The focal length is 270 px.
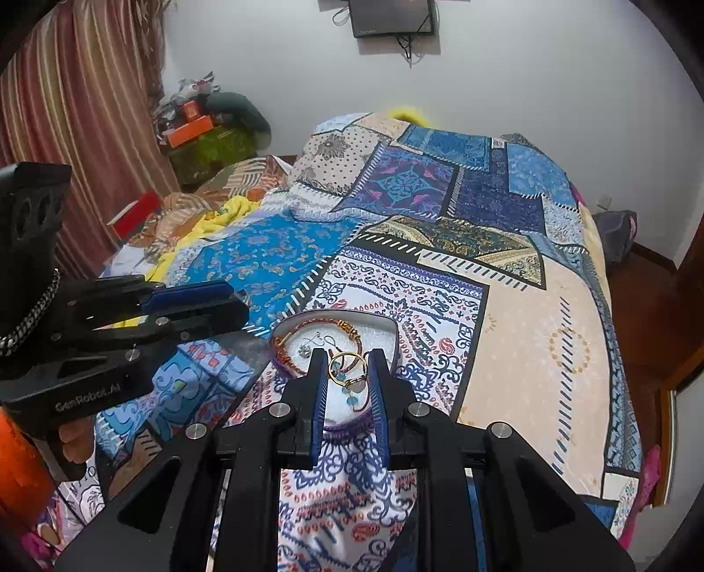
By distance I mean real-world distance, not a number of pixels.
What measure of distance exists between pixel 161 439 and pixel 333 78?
162.5 centimetres

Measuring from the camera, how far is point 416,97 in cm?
108.6

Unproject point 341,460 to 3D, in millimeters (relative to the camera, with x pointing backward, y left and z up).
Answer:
(-161, 1, -117)

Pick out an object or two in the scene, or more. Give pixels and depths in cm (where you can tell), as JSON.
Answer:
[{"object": "bedspread", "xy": [528, 317], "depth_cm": 23.1}, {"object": "gold ring", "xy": [341, 357]}, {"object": "red beaded bracelets", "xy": [287, 360]}, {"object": "purple heart-shaped metal tin", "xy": [398, 341]}]

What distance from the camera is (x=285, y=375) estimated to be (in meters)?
0.185

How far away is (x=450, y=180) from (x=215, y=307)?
21.99 inches

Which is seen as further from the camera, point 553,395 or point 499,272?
point 499,272

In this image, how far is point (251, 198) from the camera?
3.013ft

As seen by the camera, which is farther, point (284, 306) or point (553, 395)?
point (284, 306)

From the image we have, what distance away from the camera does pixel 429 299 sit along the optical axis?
259 millimetres

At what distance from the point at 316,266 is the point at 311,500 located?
23.4 cm

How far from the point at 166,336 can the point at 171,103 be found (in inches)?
79.67

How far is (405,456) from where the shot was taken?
0.065 m

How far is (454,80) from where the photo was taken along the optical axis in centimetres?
93.1

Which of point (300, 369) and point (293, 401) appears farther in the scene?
point (300, 369)

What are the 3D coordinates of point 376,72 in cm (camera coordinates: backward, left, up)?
(-105.4, -17.2, 111.7)

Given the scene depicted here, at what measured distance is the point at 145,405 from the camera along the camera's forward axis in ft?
0.671

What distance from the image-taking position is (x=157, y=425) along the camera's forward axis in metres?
0.189
